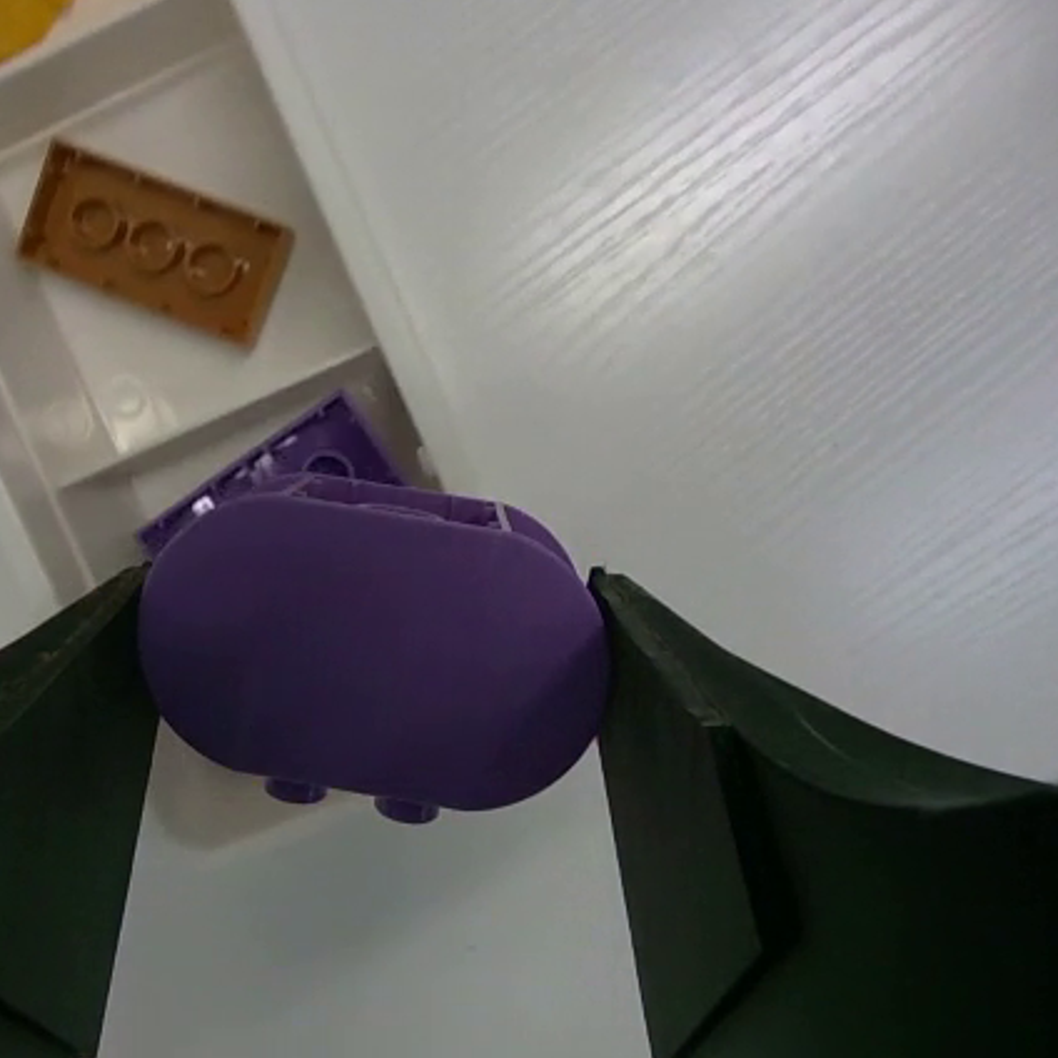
Using clock directions with 12 straight ahead, is the rounded purple block at 353,642 nearer 9 o'clock or 3 o'clock for someone behind the camera facing the same way?
Answer:
9 o'clock
If I flick the big purple block at 330,440 sideways toward whichever left-or-right border of the image is closest, does it go left or right?
Answer:
left
Sorting objects by depth in ascending order, with depth measured from the camera, which comes last, the big purple block at 330,440 or the rounded purple block at 353,642?
Answer:
the big purple block
